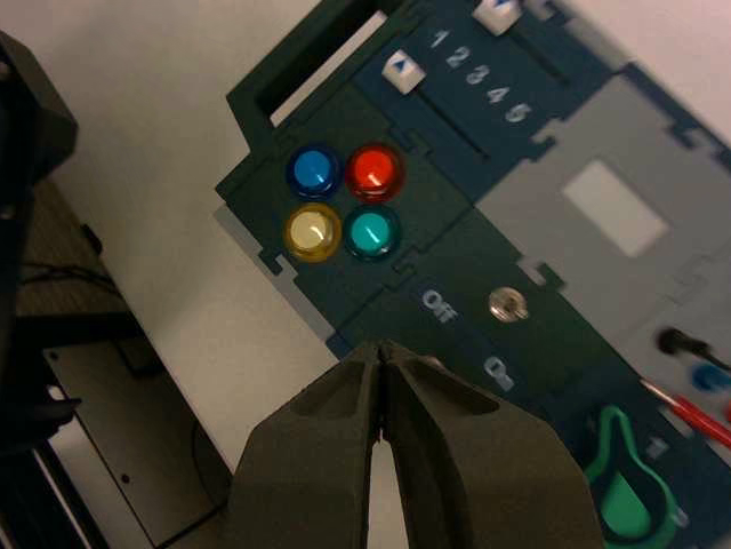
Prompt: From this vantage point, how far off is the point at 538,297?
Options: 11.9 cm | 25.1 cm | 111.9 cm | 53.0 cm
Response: 25.1 cm

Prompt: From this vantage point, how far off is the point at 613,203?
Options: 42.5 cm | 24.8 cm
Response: 24.8 cm

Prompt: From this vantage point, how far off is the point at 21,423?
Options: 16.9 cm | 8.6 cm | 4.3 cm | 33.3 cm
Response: 33.3 cm

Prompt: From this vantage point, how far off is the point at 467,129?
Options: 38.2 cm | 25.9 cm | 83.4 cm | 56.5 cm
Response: 25.9 cm

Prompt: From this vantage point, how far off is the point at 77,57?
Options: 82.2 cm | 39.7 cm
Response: 39.7 cm

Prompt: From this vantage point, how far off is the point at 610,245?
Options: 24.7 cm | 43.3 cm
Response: 24.7 cm

